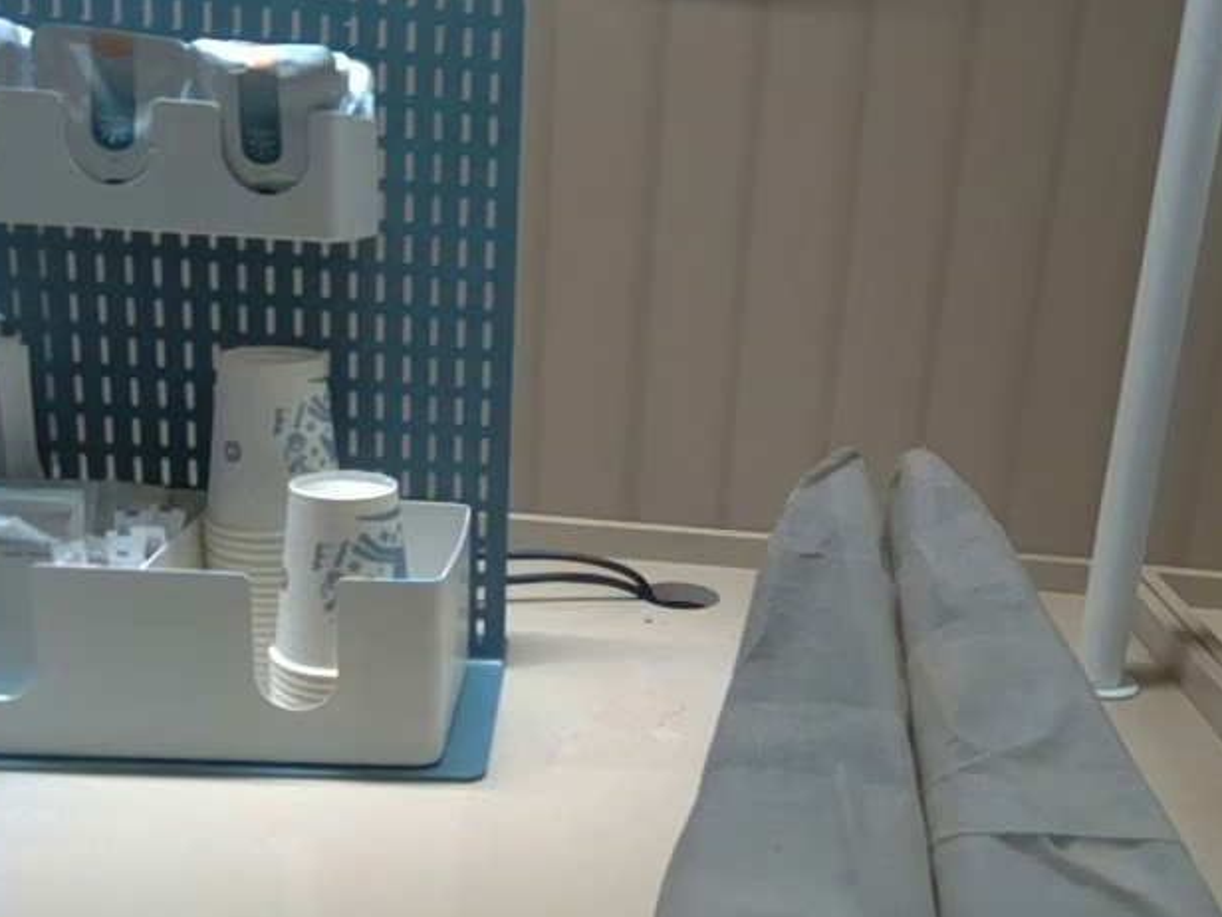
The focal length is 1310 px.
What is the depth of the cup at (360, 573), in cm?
60.5
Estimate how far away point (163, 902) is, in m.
0.531
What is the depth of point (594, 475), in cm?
102.0
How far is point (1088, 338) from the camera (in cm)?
99.7
